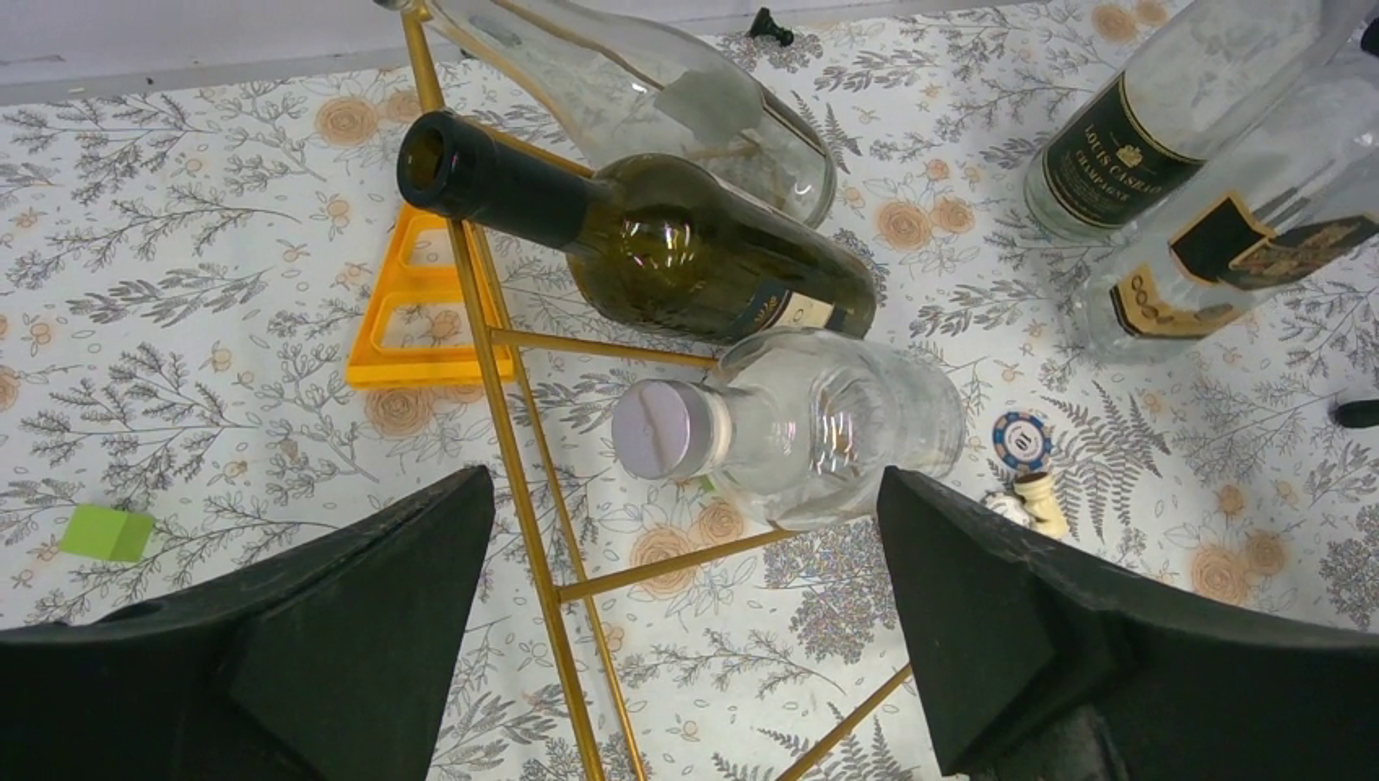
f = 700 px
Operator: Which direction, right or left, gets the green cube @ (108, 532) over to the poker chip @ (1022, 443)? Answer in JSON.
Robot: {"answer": "right"}
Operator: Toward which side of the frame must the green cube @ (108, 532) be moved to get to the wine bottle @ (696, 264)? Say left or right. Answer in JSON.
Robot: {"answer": "right"}
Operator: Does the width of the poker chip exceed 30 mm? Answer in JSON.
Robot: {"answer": true}
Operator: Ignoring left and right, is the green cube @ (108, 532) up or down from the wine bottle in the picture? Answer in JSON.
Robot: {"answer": "down"}
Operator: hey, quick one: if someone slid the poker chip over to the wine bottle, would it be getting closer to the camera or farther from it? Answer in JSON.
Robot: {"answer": "closer"}
